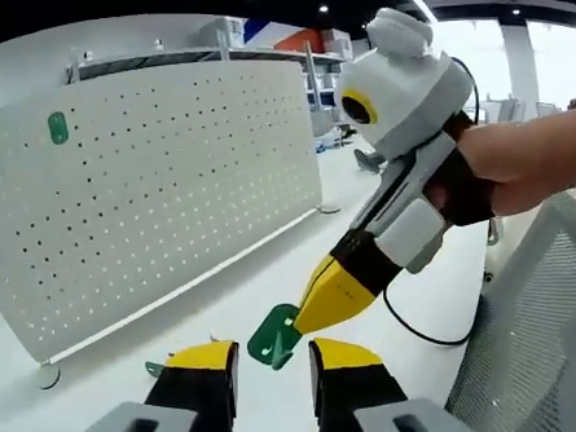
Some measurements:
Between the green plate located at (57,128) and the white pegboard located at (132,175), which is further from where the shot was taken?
The white pegboard
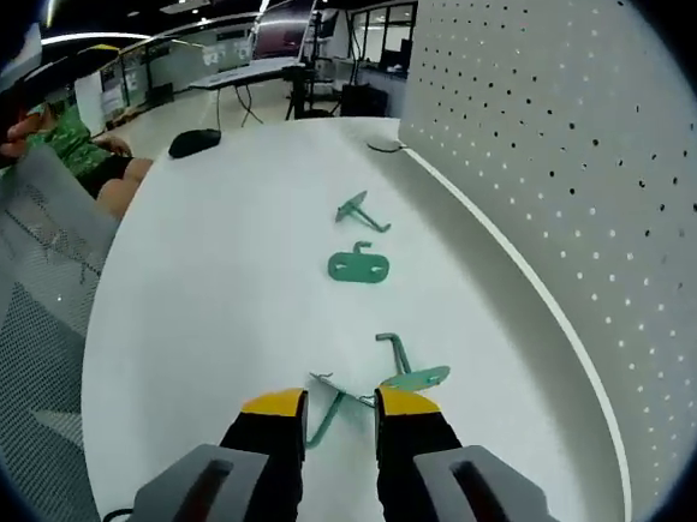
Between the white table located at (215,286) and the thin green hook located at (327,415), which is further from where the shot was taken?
The white table
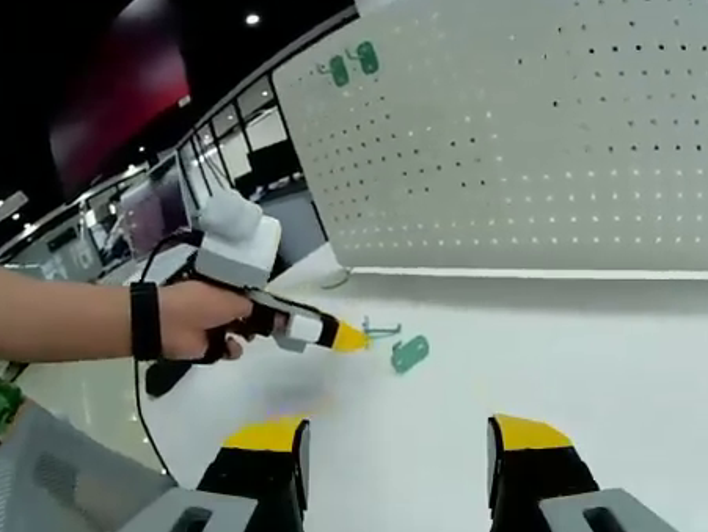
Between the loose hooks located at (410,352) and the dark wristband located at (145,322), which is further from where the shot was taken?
The loose hooks
